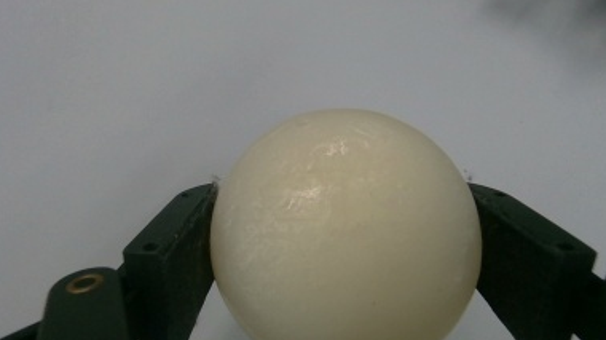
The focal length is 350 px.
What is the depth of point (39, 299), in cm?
14.9
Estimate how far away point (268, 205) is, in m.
0.075
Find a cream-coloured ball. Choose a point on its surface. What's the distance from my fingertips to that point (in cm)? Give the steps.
Where the fingertips would meet: pixel (331, 208), depth ≈ 11.4 cm
Cream-coloured ball: pixel (346, 245), depth ≈ 7.1 cm
Forward = object depth − fingertip depth = 7.1 − 11.4 = -4.3 cm
Right of the fingertips ≈ 0.0 cm
Down from the fingertips ≈ 0.5 cm
Total distance = √(forward² + right² + down²) = √((-4.3)² + 0.0² + 0.5²) = 4.3 cm
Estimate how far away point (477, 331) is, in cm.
13.9
